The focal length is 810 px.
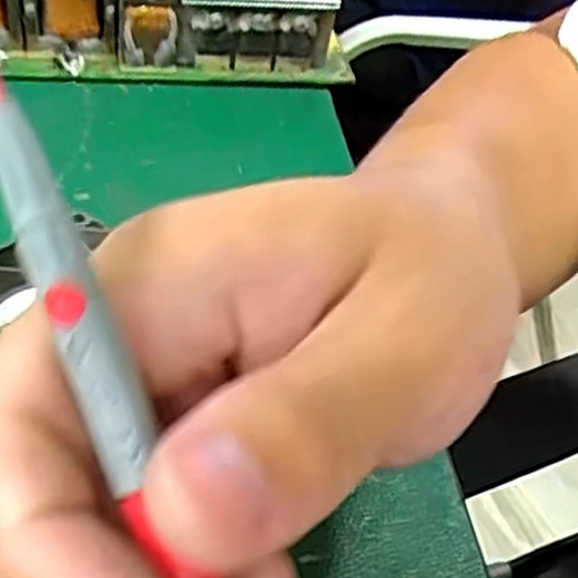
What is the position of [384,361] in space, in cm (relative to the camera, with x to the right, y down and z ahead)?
(1.4, 1.2, 12.8)

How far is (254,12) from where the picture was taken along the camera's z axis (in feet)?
1.269

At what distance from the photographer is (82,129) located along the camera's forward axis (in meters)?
0.353

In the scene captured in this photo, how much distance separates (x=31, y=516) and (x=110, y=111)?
0.968 feet

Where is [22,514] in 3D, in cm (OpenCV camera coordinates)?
(-3.5, 2.9, 10.1)

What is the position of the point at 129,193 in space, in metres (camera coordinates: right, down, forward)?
(-0.063, -0.036, 0.326)

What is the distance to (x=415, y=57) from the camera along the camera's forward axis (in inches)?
34.73

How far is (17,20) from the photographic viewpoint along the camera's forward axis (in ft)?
1.234

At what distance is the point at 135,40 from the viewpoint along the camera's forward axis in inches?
14.95

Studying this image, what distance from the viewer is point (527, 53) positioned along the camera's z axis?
0.350 meters

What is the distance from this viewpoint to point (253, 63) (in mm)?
402

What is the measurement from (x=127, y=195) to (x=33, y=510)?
0.772ft

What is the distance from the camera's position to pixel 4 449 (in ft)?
0.342

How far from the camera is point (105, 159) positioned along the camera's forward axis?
1.123 feet
